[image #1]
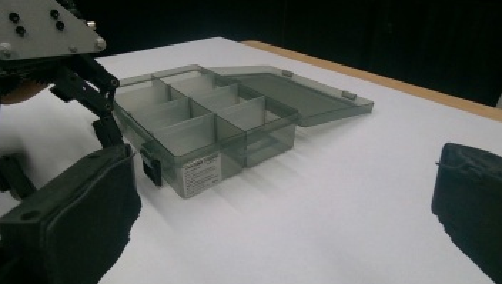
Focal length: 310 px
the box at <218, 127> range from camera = 28.9 cm
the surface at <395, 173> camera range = 27.9 cm
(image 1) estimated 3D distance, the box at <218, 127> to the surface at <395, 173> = 16.7 cm
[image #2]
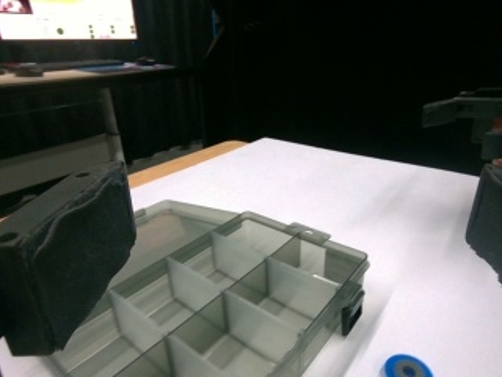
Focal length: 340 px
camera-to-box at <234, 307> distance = 23.5 cm
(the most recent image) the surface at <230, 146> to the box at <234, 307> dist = 52.6 cm
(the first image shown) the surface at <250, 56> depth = 59.0 cm
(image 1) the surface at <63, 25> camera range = 20.7 cm
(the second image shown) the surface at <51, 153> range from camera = 169.4 cm
